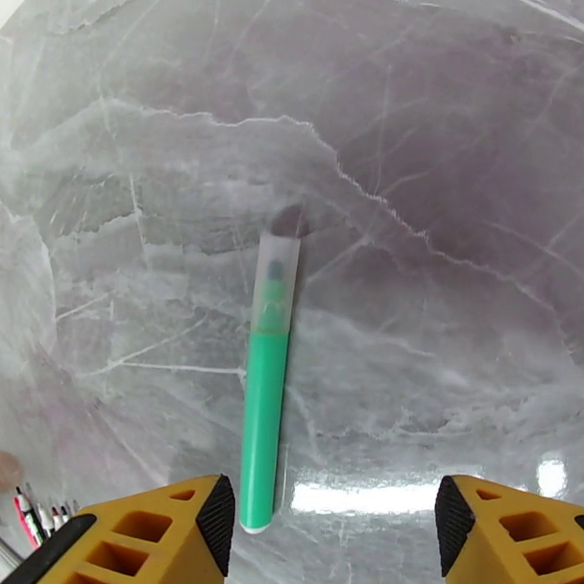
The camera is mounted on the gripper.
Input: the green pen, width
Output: 1.5 centimetres
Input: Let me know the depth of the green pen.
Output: 15.6 centimetres
